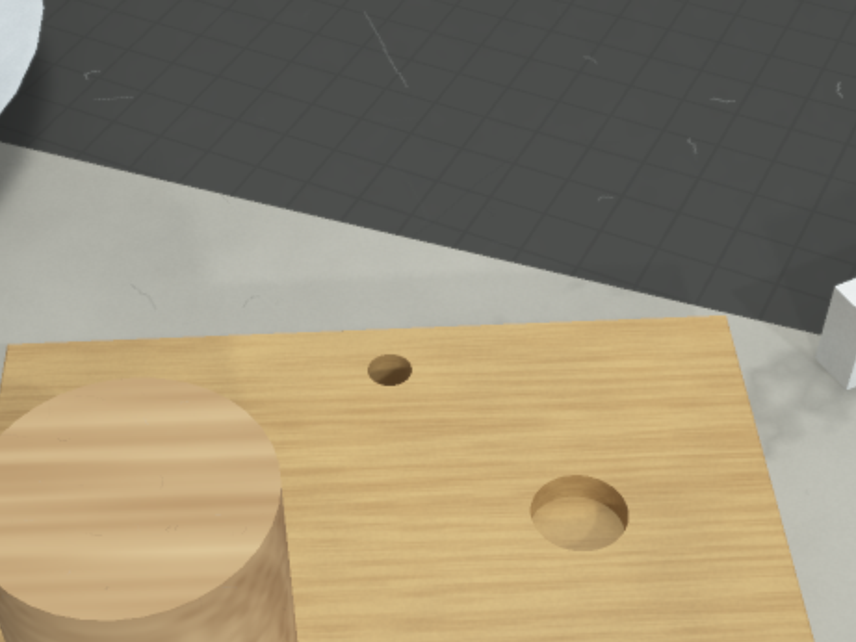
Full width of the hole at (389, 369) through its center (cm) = 1
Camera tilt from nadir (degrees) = 46
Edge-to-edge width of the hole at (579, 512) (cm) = 2
